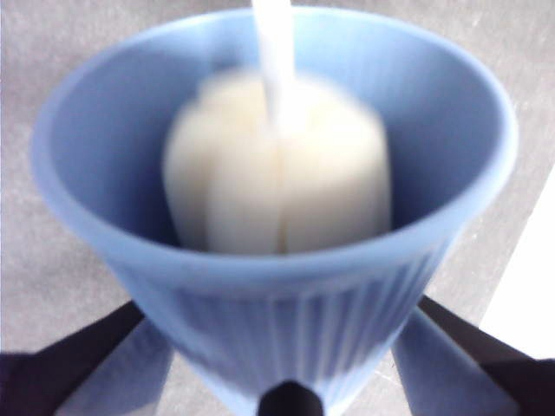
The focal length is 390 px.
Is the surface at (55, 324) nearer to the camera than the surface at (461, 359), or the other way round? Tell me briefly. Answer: The surface at (461, 359), by the look of it.
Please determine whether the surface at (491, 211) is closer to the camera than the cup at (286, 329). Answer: no
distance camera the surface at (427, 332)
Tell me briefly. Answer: I'd say 3.5 in.
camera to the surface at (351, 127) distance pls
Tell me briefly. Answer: 4.0 in.
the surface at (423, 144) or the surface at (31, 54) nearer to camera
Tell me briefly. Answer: The surface at (423, 144), it seems.
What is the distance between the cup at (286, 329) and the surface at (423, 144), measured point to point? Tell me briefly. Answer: Straight line: 2.3 in.
